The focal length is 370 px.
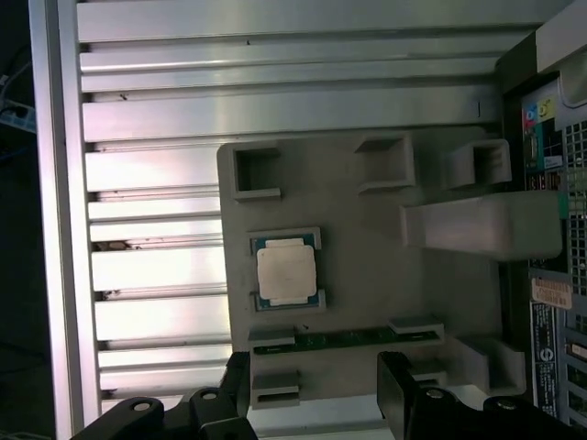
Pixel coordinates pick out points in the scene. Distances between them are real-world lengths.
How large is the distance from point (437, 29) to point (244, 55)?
15.9 centimetres

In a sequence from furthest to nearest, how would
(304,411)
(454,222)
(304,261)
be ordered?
(304,411)
(304,261)
(454,222)

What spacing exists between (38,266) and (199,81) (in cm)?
108.8

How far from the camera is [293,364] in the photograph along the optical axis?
0.287m

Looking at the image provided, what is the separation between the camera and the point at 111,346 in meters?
0.291

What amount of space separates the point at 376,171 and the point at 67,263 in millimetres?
257

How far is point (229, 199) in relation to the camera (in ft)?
0.930

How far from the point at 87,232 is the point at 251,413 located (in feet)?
0.646

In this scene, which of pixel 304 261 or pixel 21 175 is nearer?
pixel 304 261

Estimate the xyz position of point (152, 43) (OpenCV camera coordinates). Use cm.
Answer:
(-11.2, -14.6, 28.9)

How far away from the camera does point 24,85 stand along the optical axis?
1.090 m

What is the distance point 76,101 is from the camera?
286 mm

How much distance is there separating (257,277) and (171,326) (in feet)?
0.267

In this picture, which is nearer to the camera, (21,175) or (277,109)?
(277,109)

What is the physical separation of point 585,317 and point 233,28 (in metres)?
0.326

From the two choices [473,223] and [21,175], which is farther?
[21,175]

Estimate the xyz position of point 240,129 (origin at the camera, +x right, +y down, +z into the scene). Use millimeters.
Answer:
(-41, -76, 290)

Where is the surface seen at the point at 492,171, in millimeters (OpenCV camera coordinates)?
(146, -39, 262)

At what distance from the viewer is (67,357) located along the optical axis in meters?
0.287

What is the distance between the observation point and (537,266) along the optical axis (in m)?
0.271

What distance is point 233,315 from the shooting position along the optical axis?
0.933 ft

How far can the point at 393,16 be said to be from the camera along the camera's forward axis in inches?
11.53

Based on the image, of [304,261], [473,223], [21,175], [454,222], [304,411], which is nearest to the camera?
[473,223]
